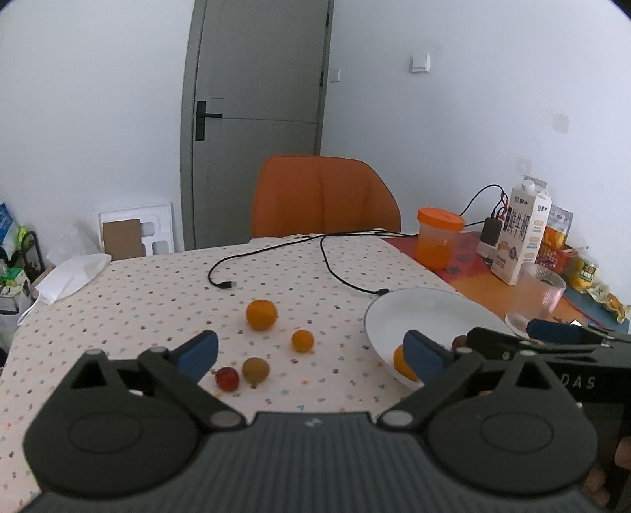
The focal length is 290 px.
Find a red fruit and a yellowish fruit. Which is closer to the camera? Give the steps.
Red fruit: pixel (226, 378), depth ≈ 25.4 cm
Yellowish fruit: pixel (261, 314), depth ≈ 34.1 cm
Comparison: 25.4 < 34.1
Answer: red fruit
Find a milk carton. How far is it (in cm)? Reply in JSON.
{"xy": [529, 205], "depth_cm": 45.8}
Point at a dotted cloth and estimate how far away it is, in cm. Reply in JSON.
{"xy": [148, 302], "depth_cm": 37.3}
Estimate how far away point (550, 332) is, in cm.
16.7
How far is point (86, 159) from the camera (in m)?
1.202
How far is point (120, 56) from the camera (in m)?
1.038
